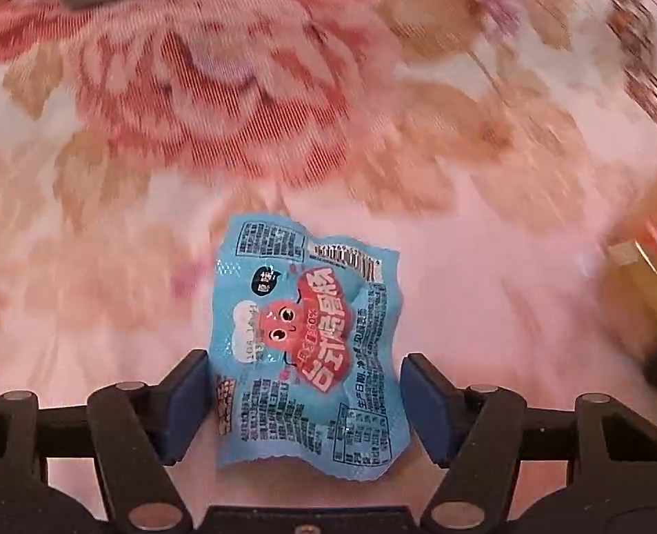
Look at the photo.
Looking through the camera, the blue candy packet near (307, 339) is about 14.5 cm away.
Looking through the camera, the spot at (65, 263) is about 17.2 cm away.
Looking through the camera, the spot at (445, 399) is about 10.9 cm away.
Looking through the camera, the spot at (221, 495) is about 12.7 cm away.
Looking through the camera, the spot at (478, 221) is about 20.0 cm away.
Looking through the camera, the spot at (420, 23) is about 22.1 cm away.
